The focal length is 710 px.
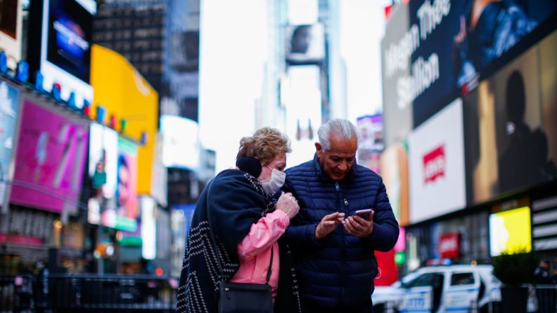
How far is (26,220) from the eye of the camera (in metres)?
34.9

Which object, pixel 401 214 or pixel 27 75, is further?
pixel 401 214

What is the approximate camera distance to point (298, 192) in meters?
4.09

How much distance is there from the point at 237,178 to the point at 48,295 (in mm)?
8924

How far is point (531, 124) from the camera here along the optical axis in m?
20.6

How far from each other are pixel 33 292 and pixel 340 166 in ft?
34.3

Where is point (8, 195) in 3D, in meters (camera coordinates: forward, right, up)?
(29.72, -11.28, -1.61)

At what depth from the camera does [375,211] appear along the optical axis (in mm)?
4145

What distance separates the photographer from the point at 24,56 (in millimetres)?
32281

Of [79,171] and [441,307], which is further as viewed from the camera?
[79,171]

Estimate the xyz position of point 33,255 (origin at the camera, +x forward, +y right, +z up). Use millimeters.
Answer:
(36438, -12569, -5064)

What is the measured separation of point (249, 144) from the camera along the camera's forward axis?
3961 mm

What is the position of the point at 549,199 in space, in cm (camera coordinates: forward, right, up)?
(2344, 894, -141)

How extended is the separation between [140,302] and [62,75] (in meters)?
24.9

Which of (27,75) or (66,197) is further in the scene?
(66,197)

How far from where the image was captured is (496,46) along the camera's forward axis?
75.0 feet

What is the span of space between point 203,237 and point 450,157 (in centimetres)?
2531

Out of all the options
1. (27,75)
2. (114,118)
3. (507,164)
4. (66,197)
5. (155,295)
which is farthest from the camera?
(114,118)

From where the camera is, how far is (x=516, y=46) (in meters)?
21.4

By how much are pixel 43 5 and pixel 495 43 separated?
20.5m

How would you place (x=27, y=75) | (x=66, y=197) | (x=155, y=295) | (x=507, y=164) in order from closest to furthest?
(x=155, y=295) → (x=507, y=164) → (x=27, y=75) → (x=66, y=197)

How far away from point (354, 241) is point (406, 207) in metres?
34.9

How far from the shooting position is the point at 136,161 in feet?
184
